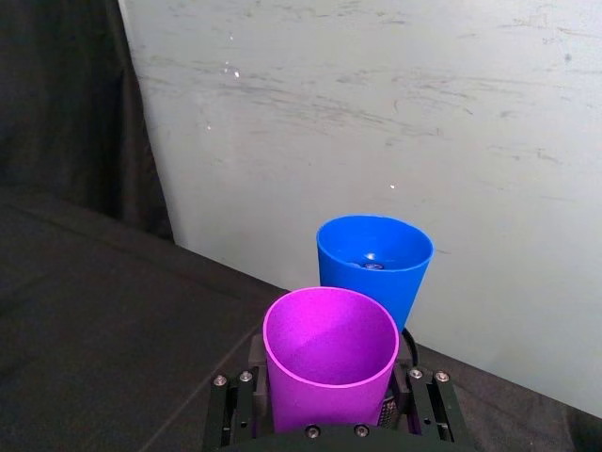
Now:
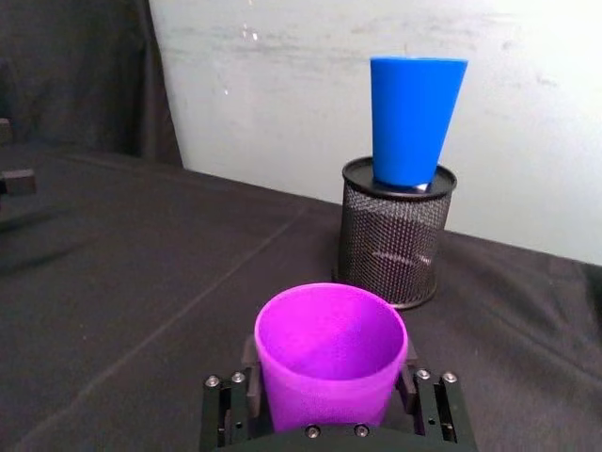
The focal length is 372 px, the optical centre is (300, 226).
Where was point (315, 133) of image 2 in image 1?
[300, 179]
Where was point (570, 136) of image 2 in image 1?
[571, 216]
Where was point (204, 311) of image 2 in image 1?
out of view
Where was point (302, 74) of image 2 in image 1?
[286, 119]
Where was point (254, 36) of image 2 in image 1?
[236, 74]
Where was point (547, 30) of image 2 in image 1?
[550, 104]
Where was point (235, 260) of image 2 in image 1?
[180, 397]
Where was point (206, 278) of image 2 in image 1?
[142, 429]
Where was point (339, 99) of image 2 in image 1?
[324, 148]
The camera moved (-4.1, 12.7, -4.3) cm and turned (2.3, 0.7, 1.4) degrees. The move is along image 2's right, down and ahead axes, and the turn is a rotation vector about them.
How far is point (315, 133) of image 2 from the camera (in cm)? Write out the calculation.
Match in image 1: (300, 179)
Lens distortion: small
Without the rotation = (300, 179) rotated by (-2.3, -0.7, -1.4) degrees = (295, 194)
Parallax in y = 194 − 133 = 61 px
Pixels from centre = 194 − 226 = -32 px
Depth = (focal length × move down − pixels from centre × move ahead) / parallax = (372 × 12.7 − (-32) × (-4.3)) / 61 = (4724.4 − 137.6) / 61 = 4586.8 / 61 = 75.2 cm
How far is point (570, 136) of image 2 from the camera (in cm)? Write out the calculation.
Match in image 1: (571, 216)
Lens distortion: small
Without the rotation = (571, 216) rotated by (-2.3, -0.7, -1.4) degrees = (564, 224)
Parallax in y = 224 − 136 = 88 px
Pixels from centre = 224 − 226 = -2 px
Depth = (focal length × move down − pixels from centre × move ahead) / parallax = (372 × 12.7 − (-2) × (-4.3)) / 88 = (4724.4 − 8.6) / 88 = 4715.8 / 88 = 53.6 cm
